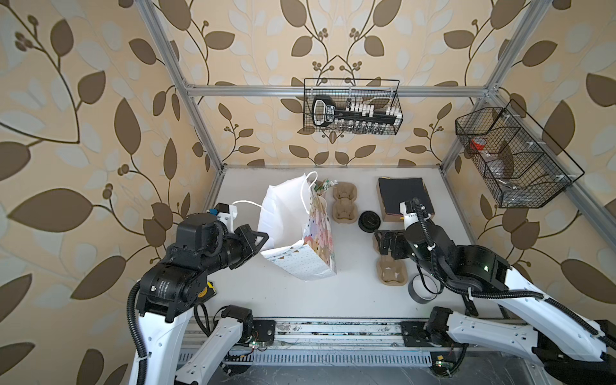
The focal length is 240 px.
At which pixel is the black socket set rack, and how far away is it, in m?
(355, 115), 0.852 m
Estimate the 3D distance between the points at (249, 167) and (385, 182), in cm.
69.3
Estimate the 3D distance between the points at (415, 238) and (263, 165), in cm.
96.6
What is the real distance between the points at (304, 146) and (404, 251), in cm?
76.4
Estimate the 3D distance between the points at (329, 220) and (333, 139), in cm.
47.8
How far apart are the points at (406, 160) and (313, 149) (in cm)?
48.9
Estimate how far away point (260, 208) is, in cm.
63.6
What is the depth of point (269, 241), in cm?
61.4
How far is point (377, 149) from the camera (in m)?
1.184
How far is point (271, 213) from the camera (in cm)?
66.8
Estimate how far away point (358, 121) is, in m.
0.880
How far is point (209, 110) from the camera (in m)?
1.020
